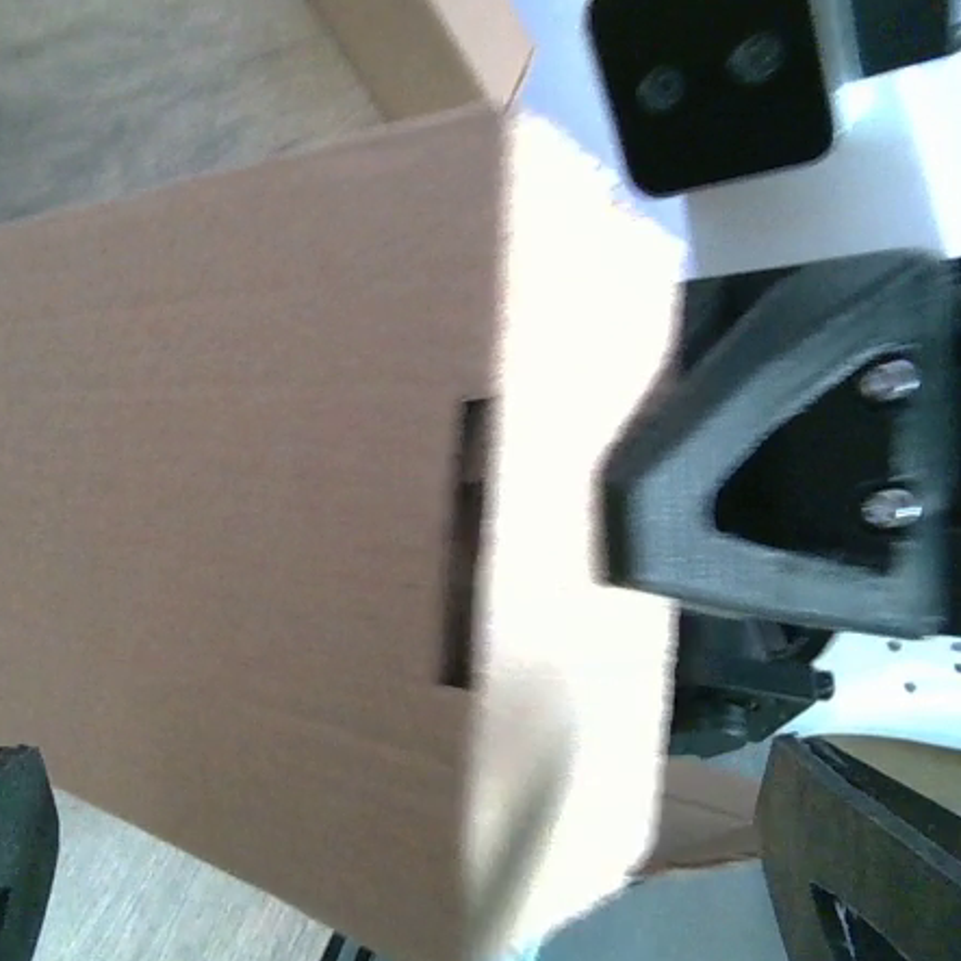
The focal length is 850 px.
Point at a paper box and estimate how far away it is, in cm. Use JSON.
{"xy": [168, 454], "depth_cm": 11.5}
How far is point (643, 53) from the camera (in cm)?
15.6
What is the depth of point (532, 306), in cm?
9.0
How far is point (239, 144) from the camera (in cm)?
38.6
